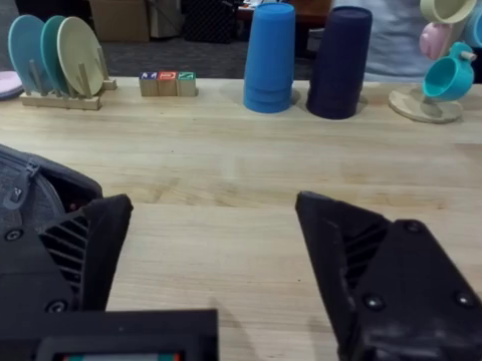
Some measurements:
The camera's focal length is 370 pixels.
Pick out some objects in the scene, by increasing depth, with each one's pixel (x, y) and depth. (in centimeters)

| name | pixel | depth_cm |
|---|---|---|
| teal mug | [450, 77] | 48.7 |
| blue cup | [338, 68] | 49.5 |
| colored plate | [48, 39] | 51.1 |
| blue cup | [268, 78] | 52.2 |
| colored plate | [25, 32] | 53.6 |
| colored plate | [77, 43] | 54.0 |
| wooden mug stand | [410, 102] | 55.4 |
| wooden mug stand | [85, 100] | 55.4 |
| wooden letter block | [186, 81] | 57.6 |
| wooden letter block | [167, 81] | 57.8 |
| wooden letter block | [148, 80] | 57.8 |

